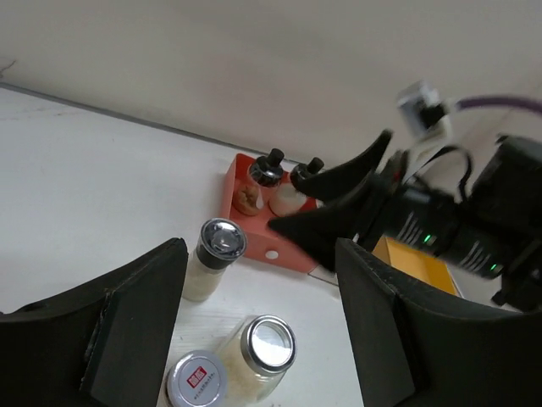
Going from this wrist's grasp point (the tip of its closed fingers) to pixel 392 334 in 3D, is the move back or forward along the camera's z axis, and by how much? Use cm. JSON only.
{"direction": "back", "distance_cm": 6.7}

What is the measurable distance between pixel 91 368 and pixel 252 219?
56.9 centimetres

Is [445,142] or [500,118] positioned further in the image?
[500,118]

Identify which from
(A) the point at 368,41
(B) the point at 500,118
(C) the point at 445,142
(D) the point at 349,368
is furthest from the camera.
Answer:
(B) the point at 500,118

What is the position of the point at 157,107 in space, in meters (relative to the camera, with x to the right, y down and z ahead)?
(-0.232, -0.202, 0.659)

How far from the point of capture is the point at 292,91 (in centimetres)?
69.1

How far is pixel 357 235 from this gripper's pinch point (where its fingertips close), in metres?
0.14

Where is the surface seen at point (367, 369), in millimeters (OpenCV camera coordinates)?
(30, 50, 103)

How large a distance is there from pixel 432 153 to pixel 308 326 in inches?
15.10

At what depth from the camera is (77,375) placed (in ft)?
0.21

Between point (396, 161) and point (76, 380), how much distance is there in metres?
0.25

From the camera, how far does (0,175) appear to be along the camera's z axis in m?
0.46

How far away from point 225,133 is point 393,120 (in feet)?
1.35

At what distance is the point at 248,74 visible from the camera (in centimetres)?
64.3

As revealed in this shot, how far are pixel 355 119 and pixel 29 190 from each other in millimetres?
657

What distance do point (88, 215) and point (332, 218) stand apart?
0.38 m

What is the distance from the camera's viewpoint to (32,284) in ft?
1.30

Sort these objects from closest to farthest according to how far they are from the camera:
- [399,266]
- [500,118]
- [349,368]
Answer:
[349,368]
[399,266]
[500,118]

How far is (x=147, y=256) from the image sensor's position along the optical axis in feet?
0.38

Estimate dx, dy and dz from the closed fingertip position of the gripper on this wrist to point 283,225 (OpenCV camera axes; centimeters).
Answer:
(1.5, 0.0, 15.8)

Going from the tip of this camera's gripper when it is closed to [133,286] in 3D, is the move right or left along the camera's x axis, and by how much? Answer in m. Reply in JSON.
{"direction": "left", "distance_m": 0.032}

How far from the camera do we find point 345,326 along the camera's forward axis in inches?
23.04

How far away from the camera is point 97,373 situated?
7.1 centimetres

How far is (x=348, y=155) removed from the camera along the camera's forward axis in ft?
2.88

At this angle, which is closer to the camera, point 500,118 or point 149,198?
point 149,198

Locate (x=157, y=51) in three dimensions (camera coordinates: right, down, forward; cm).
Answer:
(-20.4, -27.5, 57.6)

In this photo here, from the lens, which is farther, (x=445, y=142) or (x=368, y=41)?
(x=368, y=41)
